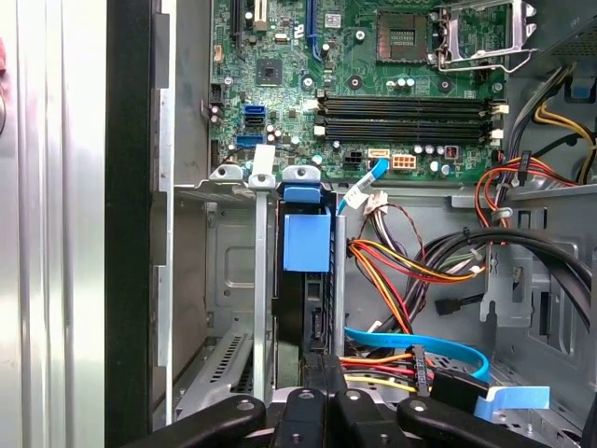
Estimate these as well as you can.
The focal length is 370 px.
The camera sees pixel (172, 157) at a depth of 0.159 m.
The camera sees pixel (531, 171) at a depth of 0.269 m.
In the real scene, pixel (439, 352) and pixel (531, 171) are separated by 0.163 m, point to point.
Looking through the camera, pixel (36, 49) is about 0.322 m away.
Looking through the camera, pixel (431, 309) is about 0.326 m away.
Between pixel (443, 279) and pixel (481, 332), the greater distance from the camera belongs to pixel (481, 332).
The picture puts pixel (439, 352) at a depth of 0.192 m.
